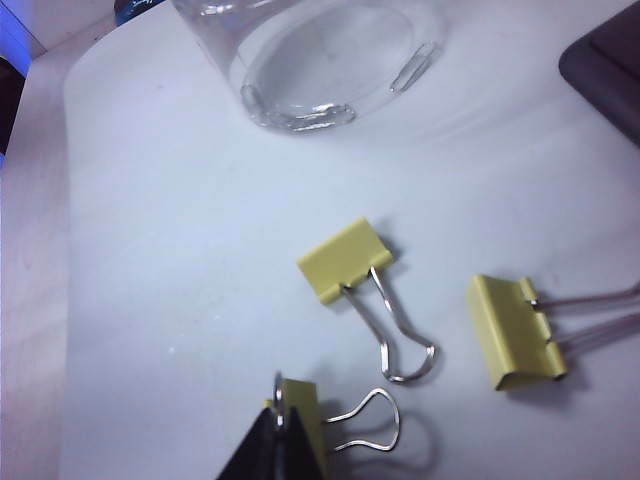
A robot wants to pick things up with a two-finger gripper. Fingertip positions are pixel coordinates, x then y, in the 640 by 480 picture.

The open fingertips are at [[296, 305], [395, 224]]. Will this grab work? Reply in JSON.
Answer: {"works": true}

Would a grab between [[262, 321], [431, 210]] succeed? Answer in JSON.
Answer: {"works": true}

